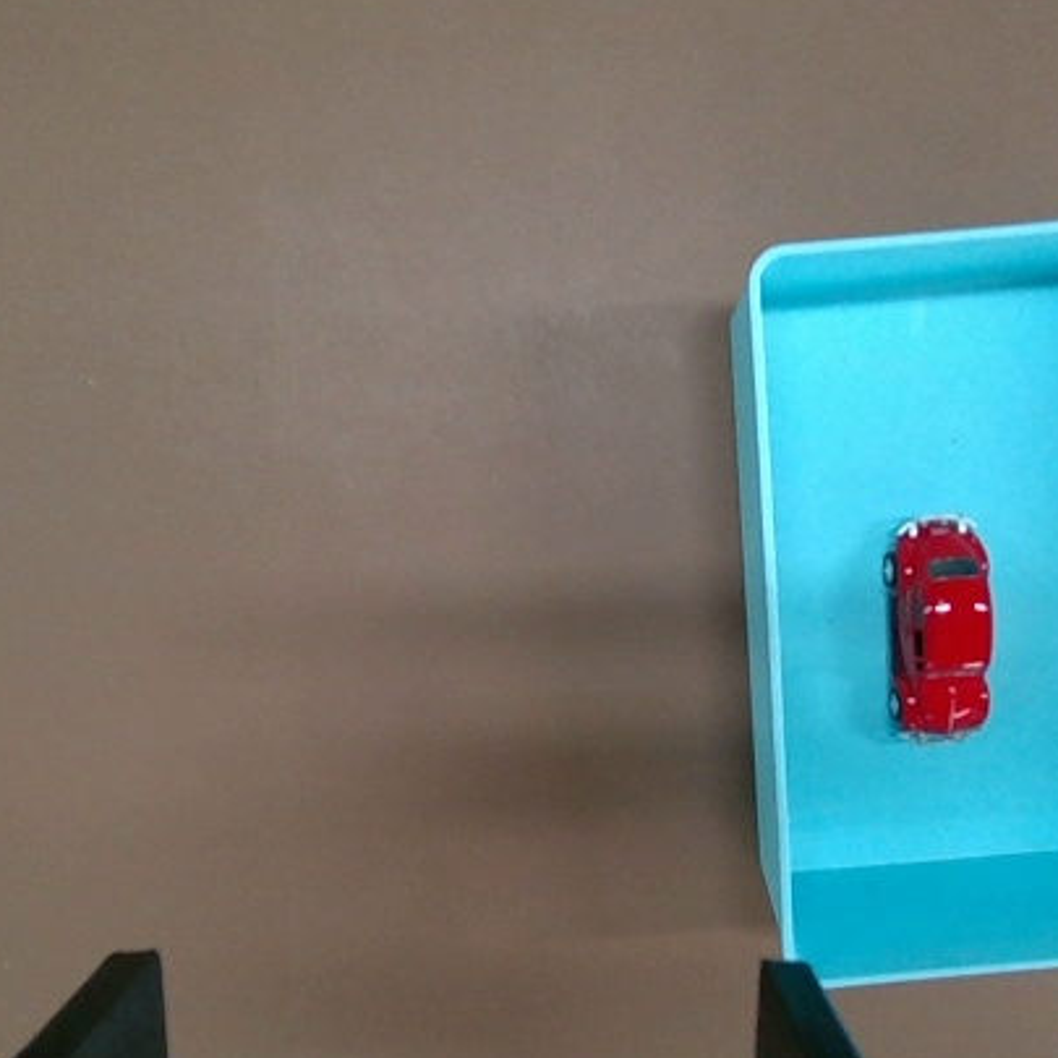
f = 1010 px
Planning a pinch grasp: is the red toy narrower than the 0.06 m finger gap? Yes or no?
Yes.
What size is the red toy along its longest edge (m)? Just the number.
0.109
